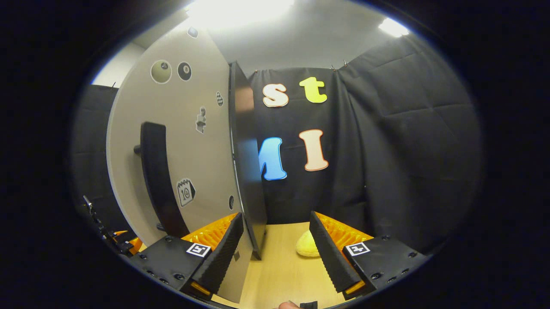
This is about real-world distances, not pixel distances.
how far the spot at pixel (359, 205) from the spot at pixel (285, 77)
114.3 centimetres
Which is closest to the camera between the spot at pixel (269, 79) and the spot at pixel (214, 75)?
the spot at pixel (214, 75)
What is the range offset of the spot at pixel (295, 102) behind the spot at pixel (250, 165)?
36.1 centimetres
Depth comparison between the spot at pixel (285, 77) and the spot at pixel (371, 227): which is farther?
the spot at pixel (285, 77)
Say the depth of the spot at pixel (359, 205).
72.6 centimetres
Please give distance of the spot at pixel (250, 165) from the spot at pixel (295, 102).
61.4 centimetres
